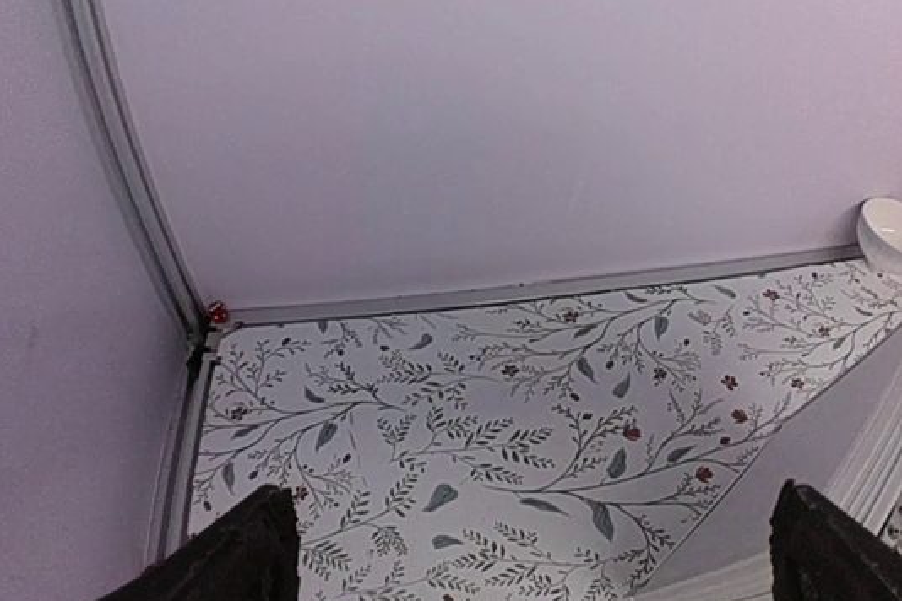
Q1. What direction, left or right, puts the gripper in line with the grey lid at column 843, row 461? Answer in a sentence.
A1. To center on the grey lid at column 843, row 461, the arm must translate right.

Q2. how far do the fingers have to go forward to get to the grey lid at column 843, row 461
Answer in millimetres. No need to be exact. Answer in a sentence.
A2. The gripper's remaining advance to be level with the grey lid at column 843, row 461 is 89 millimeters.

